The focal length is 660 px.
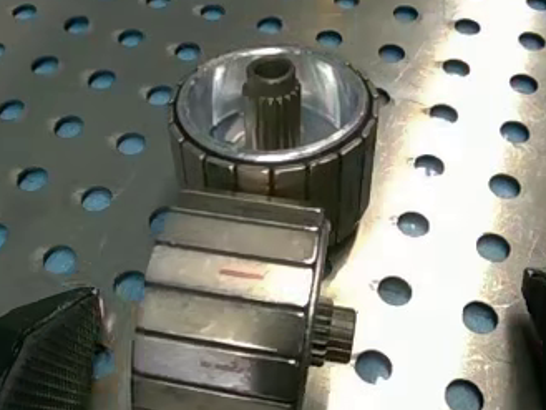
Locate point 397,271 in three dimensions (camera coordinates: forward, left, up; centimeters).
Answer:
(11.5, -2.2, -1.2)

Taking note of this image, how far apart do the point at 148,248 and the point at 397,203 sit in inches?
1.85

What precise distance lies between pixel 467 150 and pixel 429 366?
4.7 centimetres

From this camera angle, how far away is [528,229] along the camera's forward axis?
0.119 m

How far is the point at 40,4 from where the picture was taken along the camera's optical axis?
158 mm

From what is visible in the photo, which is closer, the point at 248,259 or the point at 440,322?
the point at 248,259

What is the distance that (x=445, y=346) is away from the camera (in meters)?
0.107

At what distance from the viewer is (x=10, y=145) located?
132mm

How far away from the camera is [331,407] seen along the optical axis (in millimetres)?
101

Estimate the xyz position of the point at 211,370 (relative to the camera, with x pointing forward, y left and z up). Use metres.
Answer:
(0.081, 0.008, -0.021)

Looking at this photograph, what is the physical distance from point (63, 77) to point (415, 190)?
0.080 meters

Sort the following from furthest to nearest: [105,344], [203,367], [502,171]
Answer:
[502,171], [105,344], [203,367]

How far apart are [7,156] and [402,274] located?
0.267 ft

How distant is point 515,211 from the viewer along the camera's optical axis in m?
0.122

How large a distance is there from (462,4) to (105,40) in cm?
8.5

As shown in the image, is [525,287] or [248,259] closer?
[248,259]

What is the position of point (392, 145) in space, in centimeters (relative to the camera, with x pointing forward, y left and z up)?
(13.2, -2.4, 1.2)

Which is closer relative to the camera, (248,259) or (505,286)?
(248,259)

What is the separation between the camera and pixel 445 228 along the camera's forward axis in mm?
120

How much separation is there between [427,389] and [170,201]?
0.057 metres

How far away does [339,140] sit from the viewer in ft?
0.335

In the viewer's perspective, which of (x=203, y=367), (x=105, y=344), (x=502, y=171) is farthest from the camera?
(x=502, y=171)

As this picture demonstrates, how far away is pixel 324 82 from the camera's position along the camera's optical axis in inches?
4.32
